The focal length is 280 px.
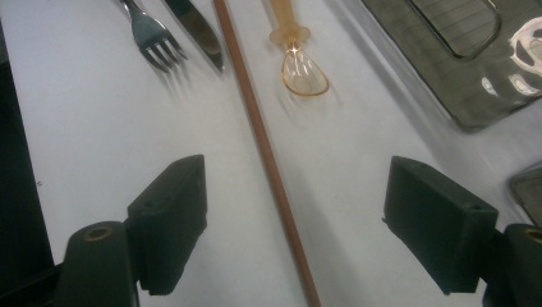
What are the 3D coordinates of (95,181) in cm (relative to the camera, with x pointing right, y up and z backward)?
(-10.3, -1.6, -16.3)

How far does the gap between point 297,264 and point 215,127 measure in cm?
9.3

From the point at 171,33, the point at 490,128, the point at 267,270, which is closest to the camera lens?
the point at 267,270

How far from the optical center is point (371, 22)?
193 millimetres

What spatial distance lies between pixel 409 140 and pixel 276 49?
10.4 cm

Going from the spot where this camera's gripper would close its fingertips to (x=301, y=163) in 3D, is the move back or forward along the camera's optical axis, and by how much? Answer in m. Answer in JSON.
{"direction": "forward", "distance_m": 0.053}

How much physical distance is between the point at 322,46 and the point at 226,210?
0.410 feet

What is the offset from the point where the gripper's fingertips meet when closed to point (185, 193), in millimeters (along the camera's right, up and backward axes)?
(-33, -5, 33)

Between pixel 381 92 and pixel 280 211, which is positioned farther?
pixel 381 92

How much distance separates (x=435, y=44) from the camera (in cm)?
15.6

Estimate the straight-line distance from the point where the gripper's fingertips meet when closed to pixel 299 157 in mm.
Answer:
54

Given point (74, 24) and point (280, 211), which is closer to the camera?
point (280, 211)

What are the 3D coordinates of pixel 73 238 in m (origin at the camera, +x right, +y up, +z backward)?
(-0.044, -0.019, -0.062)

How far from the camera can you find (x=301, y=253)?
15.0 centimetres

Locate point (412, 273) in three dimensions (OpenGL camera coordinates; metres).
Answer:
(0.075, -0.064, -0.147)

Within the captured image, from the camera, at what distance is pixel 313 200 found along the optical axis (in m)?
0.16

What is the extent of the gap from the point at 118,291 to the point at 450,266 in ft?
0.25

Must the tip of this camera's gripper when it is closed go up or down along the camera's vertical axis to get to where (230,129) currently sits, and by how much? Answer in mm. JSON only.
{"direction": "up", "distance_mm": 21}

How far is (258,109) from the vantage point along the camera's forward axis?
0.575 feet

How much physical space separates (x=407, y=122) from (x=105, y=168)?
0.609 ft

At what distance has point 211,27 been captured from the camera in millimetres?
194

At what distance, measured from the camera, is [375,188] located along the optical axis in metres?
0.16

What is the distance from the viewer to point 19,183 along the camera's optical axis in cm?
17.8

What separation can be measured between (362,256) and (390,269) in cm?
1.6

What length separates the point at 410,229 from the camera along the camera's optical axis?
0.09 metres

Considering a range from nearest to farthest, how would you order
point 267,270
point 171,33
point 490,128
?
1. point 267,270
2. point 490,128
3. point 171,33

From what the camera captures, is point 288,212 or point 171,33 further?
point 171,33
